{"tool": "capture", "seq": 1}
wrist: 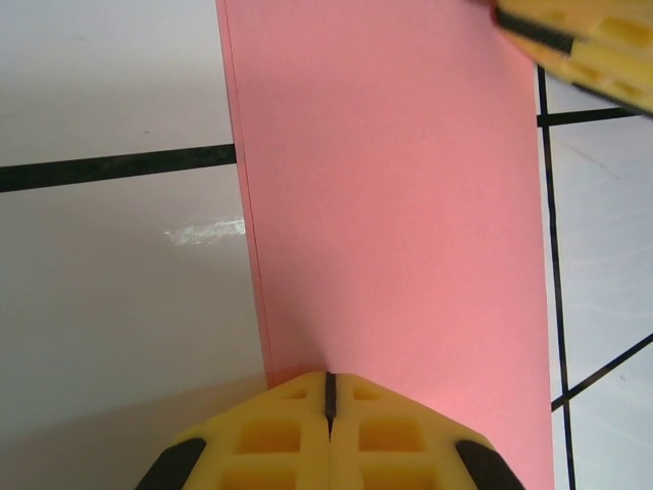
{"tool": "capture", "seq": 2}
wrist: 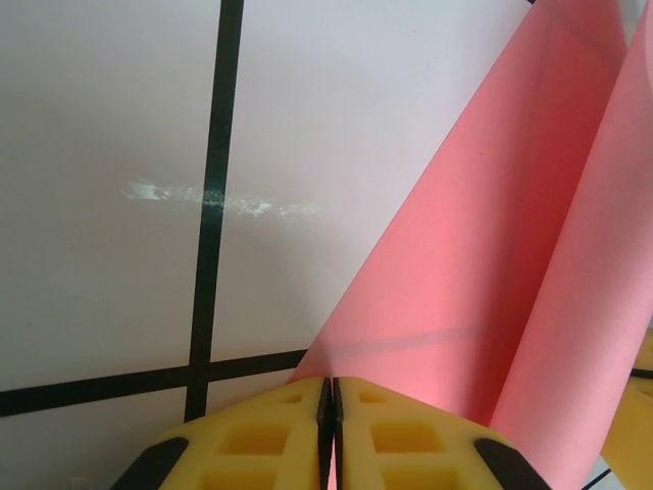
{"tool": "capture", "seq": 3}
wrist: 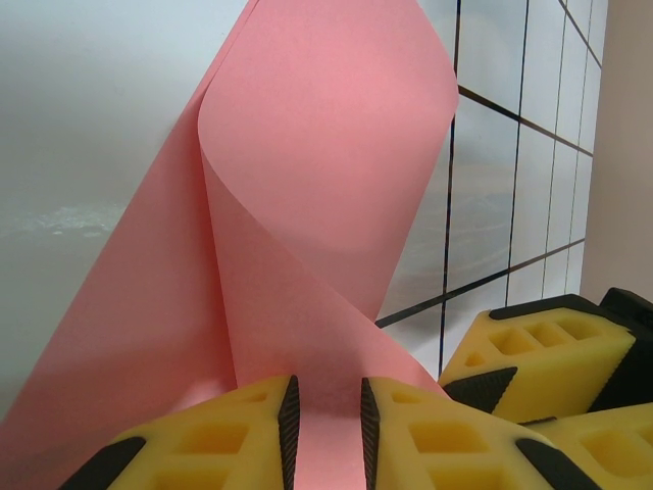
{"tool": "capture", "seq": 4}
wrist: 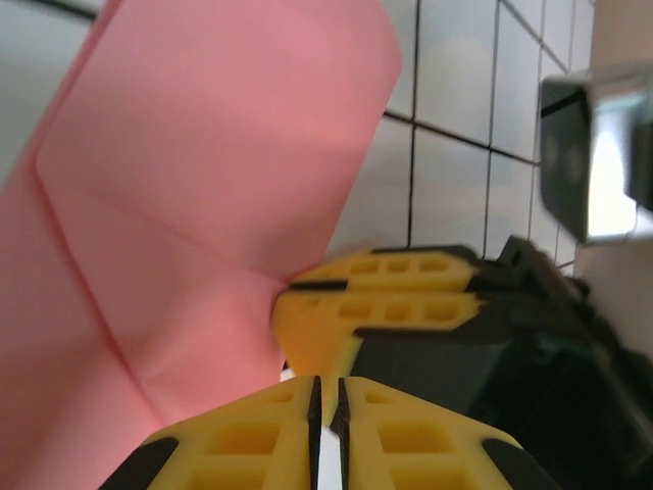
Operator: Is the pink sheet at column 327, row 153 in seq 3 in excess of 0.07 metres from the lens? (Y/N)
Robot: Y.
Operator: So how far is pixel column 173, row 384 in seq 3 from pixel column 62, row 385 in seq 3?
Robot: 0.024 metres.
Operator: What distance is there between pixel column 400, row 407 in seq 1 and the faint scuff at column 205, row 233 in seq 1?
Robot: 0.050 metres.
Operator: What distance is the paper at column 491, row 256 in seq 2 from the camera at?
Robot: 0.122 metres.
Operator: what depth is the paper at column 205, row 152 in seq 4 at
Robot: 0.118 metres.
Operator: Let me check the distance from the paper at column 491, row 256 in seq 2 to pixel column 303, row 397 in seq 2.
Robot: 0.075 metres.
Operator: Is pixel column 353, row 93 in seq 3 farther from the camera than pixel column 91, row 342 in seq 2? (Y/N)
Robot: Y.
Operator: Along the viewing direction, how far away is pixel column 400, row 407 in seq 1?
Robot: 0.074 metres.
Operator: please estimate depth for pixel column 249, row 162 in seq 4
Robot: 0.129 metres.
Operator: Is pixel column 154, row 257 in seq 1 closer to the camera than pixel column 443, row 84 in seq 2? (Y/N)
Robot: Y.
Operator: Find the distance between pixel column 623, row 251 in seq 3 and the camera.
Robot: 0.510 metres.
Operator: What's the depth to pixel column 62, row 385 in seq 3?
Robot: 0.076 metres.
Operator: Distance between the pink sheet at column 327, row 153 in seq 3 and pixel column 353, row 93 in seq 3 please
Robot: 0.024 metres.
